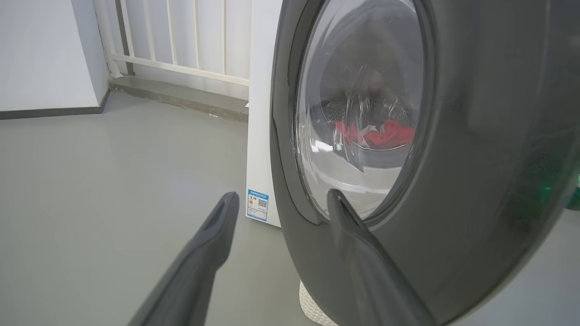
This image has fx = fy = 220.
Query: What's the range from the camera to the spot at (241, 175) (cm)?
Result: About 87.0 cm from the camera.
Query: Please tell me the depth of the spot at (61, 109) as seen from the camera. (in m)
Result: About 1.102 m from the camera.
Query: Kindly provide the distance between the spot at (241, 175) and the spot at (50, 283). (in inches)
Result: The distance is about 22.6 in.
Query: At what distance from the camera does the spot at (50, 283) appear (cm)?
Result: 43.8 cm or so.
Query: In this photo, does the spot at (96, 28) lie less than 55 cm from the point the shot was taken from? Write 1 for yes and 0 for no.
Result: 0
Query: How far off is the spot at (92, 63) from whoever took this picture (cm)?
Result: 113.1 cm or so.
